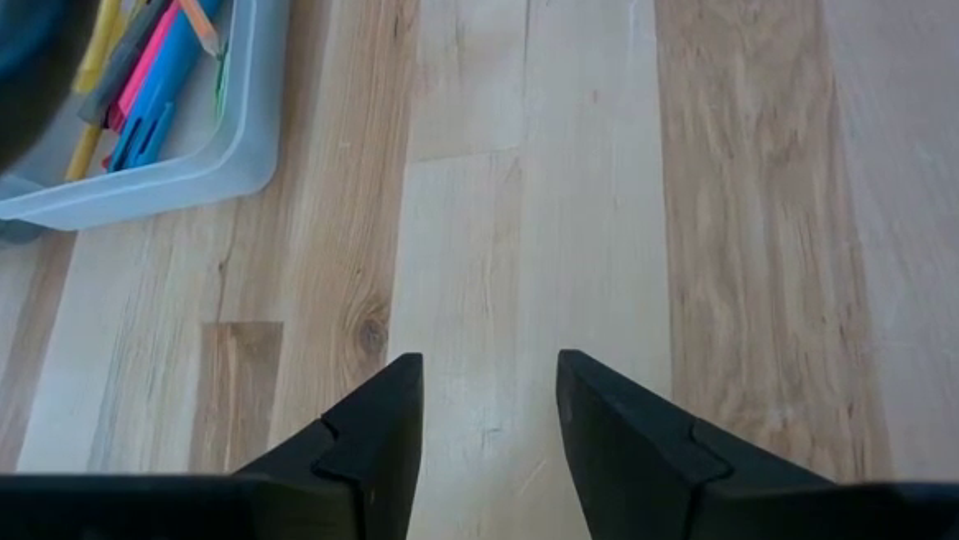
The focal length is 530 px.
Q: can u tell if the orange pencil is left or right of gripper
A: Left.
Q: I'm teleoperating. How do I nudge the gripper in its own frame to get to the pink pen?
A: Left by 160 mm, up by 48 mm, forward by 159 mm.
